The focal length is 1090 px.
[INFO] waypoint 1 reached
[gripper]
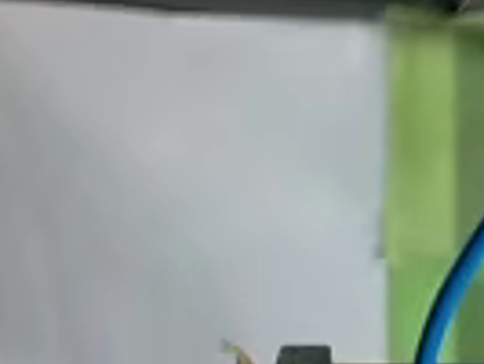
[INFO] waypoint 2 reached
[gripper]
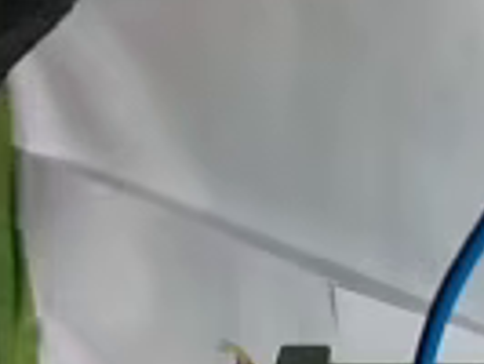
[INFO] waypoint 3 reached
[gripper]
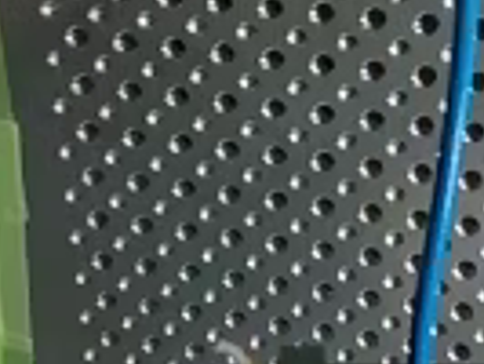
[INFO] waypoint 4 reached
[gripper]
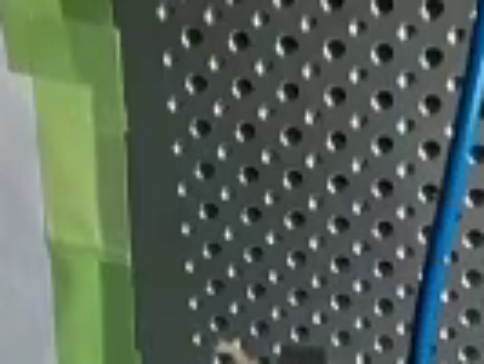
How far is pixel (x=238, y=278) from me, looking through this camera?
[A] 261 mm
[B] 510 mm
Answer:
[B] 510 mm
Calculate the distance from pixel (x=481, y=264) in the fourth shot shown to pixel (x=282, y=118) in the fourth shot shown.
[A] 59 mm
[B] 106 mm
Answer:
[B] 106 mm
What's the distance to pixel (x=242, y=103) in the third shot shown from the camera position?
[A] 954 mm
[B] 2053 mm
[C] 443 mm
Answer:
[C] 443 mm
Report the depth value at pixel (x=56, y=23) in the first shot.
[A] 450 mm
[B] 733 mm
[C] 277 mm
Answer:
[A] 450 mm
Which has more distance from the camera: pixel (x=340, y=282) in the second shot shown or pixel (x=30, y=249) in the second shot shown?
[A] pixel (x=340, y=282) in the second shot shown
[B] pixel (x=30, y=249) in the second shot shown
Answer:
[B] pixel (x=30, y=249) in the second shot shown
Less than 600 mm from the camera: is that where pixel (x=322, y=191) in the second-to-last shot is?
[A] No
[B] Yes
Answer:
[B] Yes
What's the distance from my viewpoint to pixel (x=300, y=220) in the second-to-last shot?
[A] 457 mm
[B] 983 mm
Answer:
[A] 457 mm
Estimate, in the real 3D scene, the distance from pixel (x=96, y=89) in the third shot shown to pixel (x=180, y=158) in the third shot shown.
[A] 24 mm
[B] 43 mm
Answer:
[B] 43 mm
